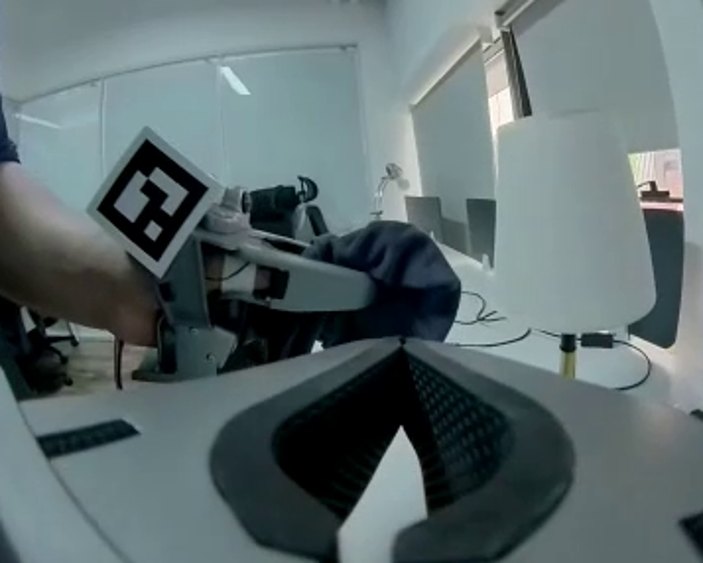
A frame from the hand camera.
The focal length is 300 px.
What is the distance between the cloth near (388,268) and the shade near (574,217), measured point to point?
145 mm
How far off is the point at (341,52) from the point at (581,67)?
2107 mm
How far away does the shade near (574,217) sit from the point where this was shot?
179 mm
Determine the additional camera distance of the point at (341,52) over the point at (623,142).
1876 mm
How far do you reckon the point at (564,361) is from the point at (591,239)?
161 mm
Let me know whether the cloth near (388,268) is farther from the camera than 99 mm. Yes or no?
Yes
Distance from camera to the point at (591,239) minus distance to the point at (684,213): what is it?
-123 mm
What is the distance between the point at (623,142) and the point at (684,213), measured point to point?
355 mm
